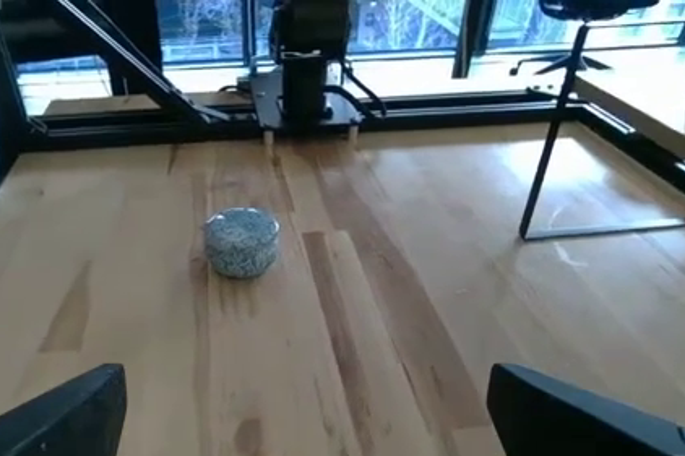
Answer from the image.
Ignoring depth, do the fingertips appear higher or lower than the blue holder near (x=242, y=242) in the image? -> lower
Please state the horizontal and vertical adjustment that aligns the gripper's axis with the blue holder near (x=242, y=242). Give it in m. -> left 0.032, down 0.053
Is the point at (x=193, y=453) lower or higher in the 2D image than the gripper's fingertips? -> lower
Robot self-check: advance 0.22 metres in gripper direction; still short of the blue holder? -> yep
